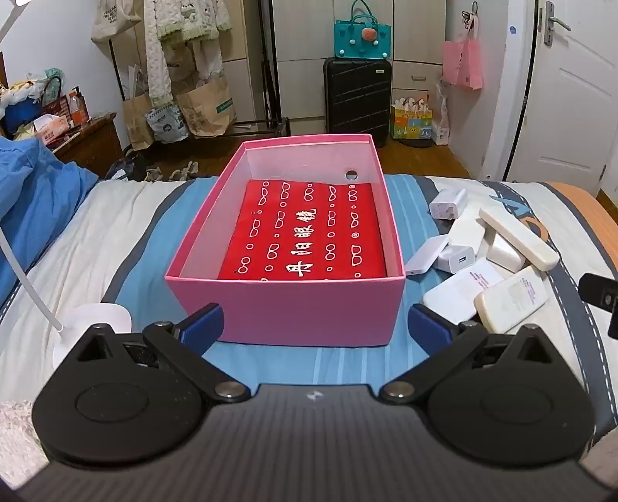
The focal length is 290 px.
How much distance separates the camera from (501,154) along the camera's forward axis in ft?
3.797

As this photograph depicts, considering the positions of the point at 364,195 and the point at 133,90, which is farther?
the point at 133,90

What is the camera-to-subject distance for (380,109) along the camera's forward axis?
1.442 meters

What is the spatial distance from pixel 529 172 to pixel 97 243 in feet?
5.584

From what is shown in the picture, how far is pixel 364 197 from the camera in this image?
1.357ft

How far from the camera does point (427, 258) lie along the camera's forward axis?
32.9cm

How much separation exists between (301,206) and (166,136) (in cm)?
138.6

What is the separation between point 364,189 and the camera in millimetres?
429

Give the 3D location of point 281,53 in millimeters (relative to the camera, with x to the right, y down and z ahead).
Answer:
(-167, -1016, 1361)

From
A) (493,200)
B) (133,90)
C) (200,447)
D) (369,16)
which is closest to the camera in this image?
(200,447)

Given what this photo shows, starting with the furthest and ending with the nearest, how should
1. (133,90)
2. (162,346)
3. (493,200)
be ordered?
(133,90)
(493,200)
(162,346)

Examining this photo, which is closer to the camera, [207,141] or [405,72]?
[405,72]

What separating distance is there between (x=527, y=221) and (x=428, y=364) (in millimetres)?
480

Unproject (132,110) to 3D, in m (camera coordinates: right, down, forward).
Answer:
(-1.033, -0.731, 1.312)

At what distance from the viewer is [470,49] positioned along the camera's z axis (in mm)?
1012

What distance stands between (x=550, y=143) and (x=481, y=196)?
1.103 meters

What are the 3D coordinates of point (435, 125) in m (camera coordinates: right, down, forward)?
(0.775, -0.703, 1.596)

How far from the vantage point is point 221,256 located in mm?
350

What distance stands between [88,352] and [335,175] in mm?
422

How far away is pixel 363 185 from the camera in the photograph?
434mm

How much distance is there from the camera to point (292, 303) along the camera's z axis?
0.733ft

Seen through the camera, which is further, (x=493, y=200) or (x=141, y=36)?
(x=141, y=36)

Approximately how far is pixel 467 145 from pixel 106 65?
213.4 cm
